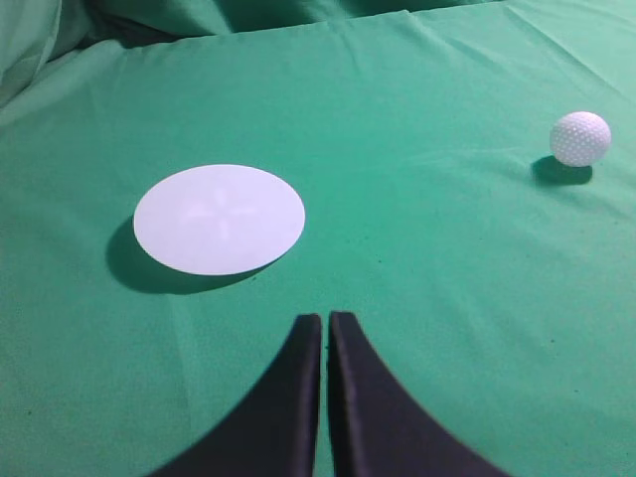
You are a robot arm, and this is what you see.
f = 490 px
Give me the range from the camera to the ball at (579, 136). about 34.6 cm
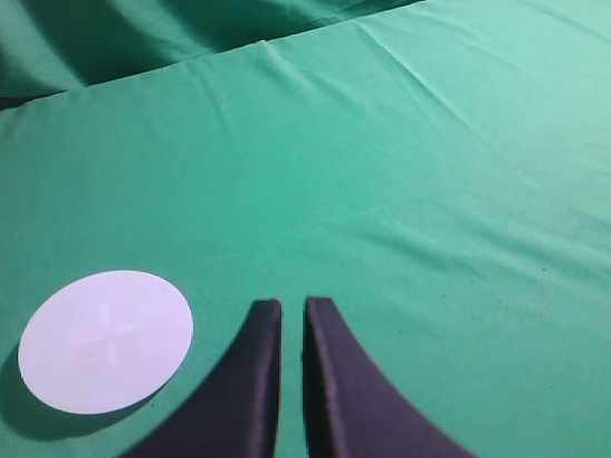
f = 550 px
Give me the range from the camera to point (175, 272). about 44.2 cm
